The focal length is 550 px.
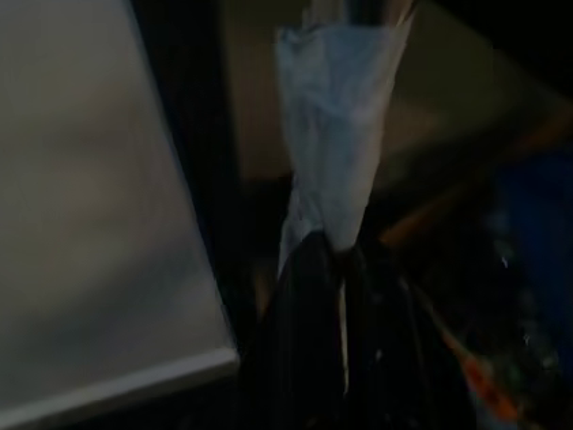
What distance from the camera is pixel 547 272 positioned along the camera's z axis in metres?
0.561

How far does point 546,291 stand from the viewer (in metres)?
0.560

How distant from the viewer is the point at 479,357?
2.118 feet

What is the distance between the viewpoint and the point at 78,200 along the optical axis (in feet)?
1.076

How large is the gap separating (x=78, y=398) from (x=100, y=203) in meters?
0.396

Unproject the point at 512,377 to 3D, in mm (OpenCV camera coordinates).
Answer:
(262, 188, 627)

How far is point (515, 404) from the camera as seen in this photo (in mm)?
601

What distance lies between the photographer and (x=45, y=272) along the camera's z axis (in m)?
0.391

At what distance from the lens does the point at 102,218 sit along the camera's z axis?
0.353 m

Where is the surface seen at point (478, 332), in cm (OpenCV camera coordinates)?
(23.3, 14.2, 65.6)

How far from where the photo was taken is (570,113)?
0.783 m

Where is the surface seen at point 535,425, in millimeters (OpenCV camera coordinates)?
(271, 229, 588)

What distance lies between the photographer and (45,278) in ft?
1.302
